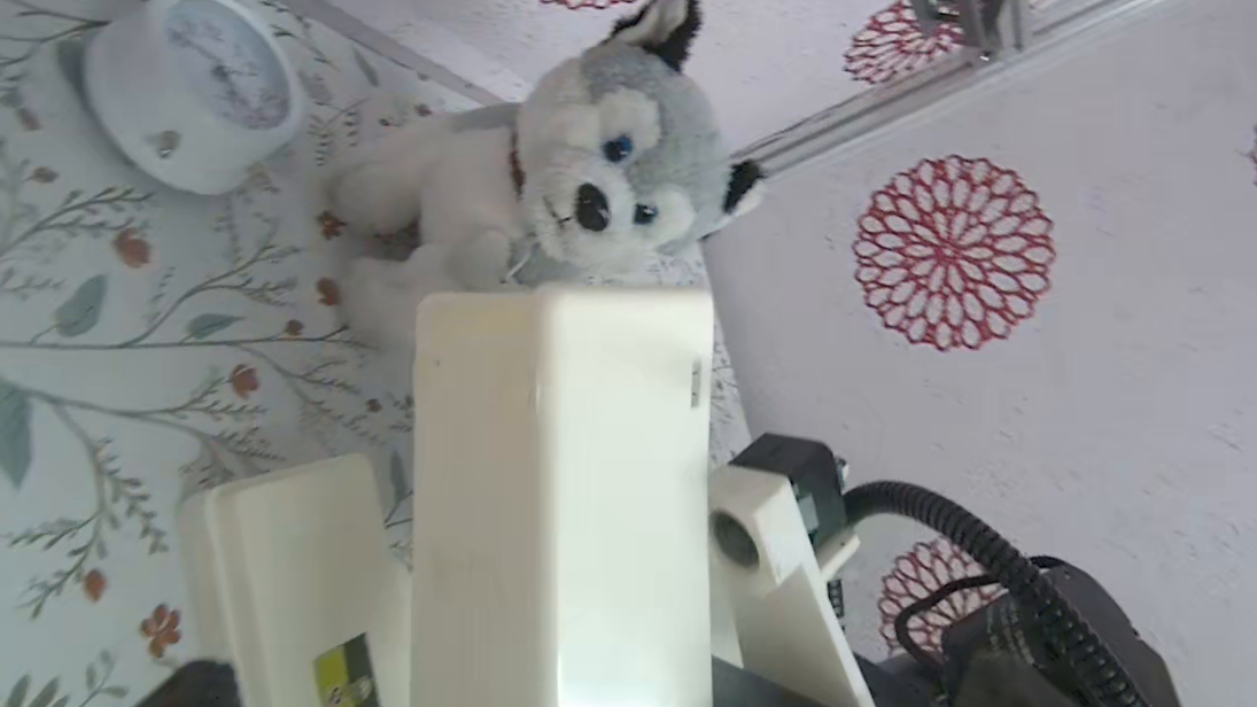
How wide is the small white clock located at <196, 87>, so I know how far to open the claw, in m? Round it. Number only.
0.10
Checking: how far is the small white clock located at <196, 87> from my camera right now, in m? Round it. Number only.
0.35
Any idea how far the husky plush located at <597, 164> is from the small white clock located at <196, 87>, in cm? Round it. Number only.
18
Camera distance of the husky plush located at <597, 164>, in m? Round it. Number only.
0.38
